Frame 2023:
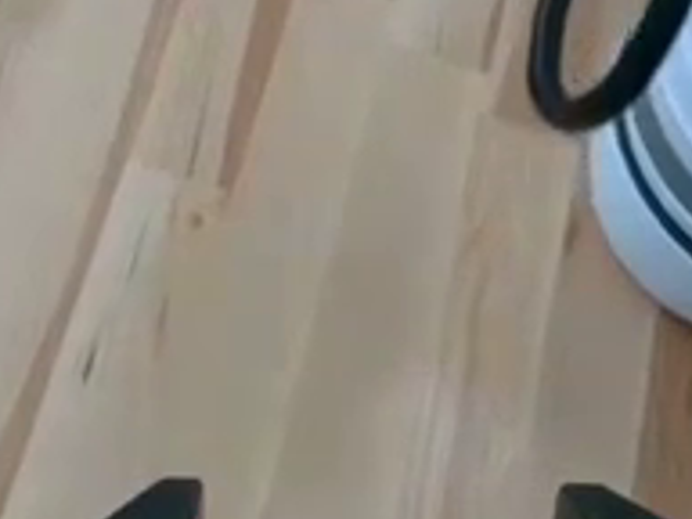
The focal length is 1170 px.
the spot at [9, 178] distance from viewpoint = 45.5 cm.
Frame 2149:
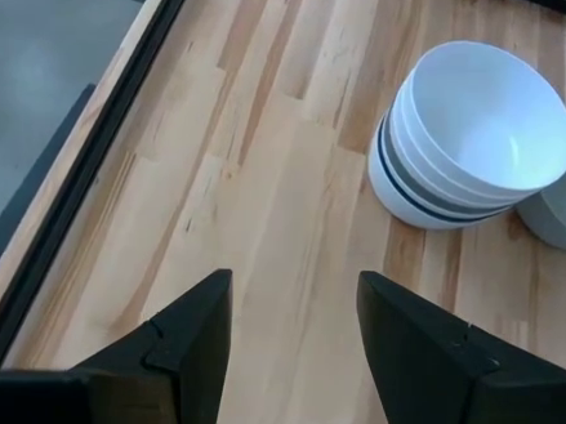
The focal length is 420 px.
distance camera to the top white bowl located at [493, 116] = 42.5 cm.
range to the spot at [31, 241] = 37.5 cm.
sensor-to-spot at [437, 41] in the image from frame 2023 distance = 51.8 cm.
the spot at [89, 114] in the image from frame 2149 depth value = 44.2 cm.
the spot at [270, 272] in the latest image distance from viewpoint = 43.2 cm.
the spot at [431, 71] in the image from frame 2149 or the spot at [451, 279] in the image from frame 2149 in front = The spot at [431, 71] in the image from frame 2149.
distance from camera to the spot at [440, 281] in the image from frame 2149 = 46.9 cm.
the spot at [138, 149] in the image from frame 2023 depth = 47.0 cm.
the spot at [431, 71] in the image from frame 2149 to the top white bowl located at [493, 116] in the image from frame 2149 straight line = 8.6 cm.
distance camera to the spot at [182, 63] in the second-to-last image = 49.0 cm.
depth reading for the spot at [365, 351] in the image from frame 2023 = 45.3 cm.
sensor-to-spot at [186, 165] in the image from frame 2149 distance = 45.4 cm.
